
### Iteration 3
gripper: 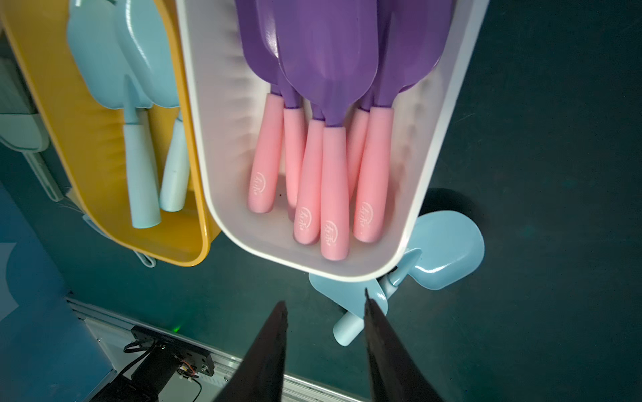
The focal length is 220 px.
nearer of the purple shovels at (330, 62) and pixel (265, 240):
the purple shovels at (330, 62)
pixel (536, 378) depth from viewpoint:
0.248 m
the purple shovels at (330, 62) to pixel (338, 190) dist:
0.082 m
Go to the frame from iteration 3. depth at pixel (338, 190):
0.175 m

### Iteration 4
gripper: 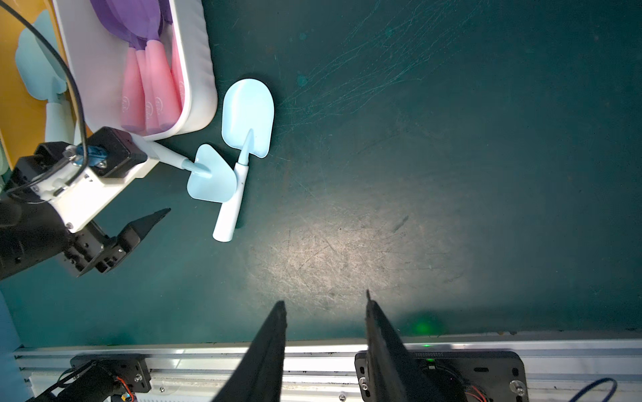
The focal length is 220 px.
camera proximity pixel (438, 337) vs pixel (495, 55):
pixel (495, 55)

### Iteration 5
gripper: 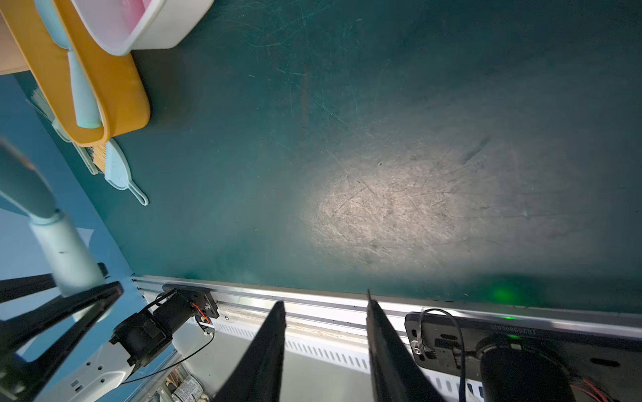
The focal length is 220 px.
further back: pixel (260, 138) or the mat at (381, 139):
pixel (260, 138)
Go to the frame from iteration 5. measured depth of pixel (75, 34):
0.257 m
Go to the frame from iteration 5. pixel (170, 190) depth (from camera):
0.399 m

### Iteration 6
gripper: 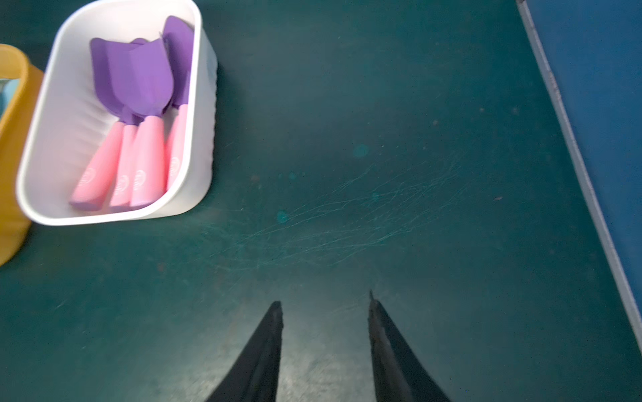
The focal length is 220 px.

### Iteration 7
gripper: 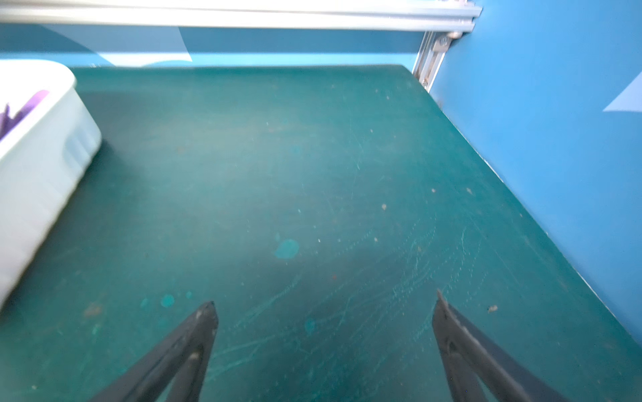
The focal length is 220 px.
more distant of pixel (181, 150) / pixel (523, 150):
pixel (523, 150)
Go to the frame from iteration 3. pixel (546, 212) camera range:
0.181 m
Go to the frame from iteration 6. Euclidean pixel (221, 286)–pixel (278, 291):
0.061 m
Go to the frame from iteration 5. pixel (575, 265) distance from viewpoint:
0.172 m
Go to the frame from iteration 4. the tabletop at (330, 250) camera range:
0.302 m
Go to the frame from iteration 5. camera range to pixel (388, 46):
0.176 m
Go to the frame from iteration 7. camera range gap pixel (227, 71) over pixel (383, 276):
0.183 m
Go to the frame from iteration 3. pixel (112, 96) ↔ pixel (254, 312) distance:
0.307 m
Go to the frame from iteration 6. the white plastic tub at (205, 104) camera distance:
0.256 m
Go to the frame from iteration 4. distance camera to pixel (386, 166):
0.267 m
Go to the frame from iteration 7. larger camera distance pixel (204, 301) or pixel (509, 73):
pixel (509, 73)
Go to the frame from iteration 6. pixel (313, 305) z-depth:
0.233 m
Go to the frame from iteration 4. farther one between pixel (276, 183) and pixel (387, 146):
pixel (276, 183)
